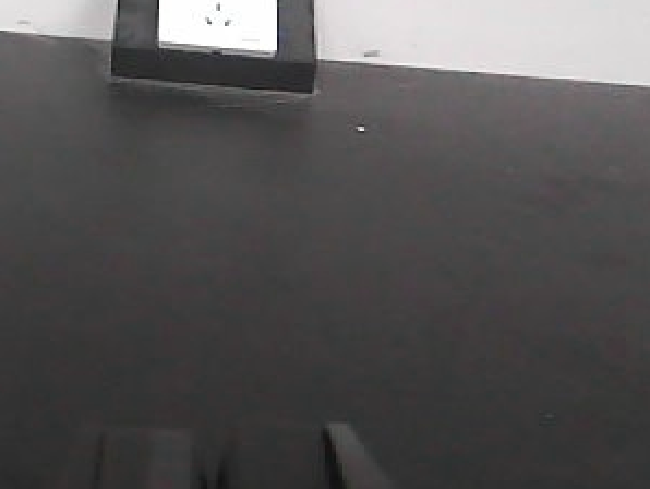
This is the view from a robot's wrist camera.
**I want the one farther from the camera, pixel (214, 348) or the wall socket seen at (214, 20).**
wall socket seen at (214, 20)

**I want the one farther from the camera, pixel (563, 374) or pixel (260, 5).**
pixel (260, 5)

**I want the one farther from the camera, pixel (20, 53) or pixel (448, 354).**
pixel (20, 53)

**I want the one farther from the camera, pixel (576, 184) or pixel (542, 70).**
pixel (542, 70)

